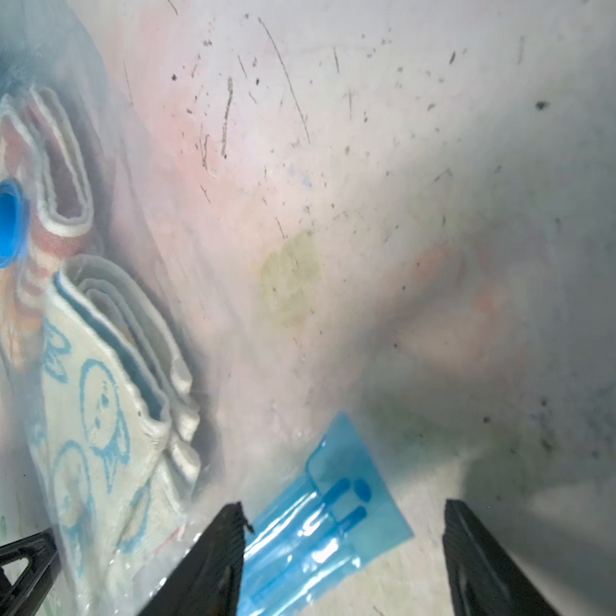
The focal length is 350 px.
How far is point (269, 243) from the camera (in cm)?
13.6
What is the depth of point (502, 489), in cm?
9.2
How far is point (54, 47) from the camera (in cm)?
24.3
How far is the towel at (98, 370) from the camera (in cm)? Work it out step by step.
True size ≈ 14.7 cm
Edges: (66, 260), (152, 554)
Apparent size = sqrt((152 - 66)^2 + (554 - 260)^2) = 306 px
Distance from the camera = focal length * true size / apparent size = 350 * 14.7 / 306 = 16.8 cm
